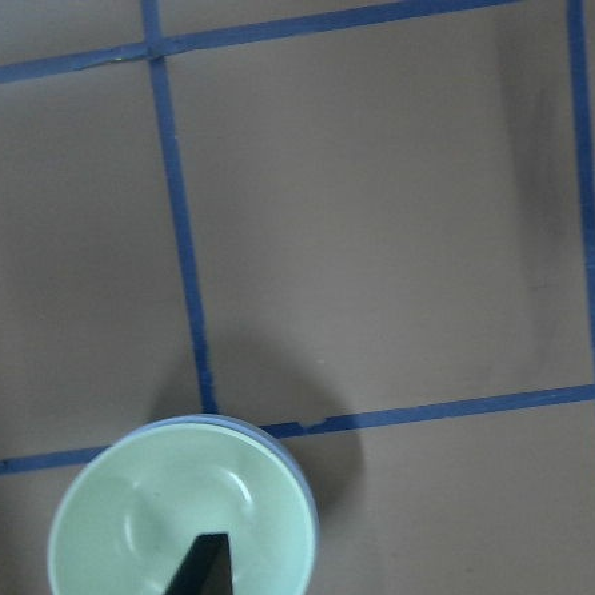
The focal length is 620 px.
> Q: lateral offset of the green bowl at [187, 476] from the end effector's fingertips. Answer in millimetres. A rough figure will do. Format: JSON Positive means right.
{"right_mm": -128}
> Along the approach vector, what's the offset from the TCP to the green bowl, in millimetres? A rough figure will do. Format: JSON
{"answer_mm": 225}
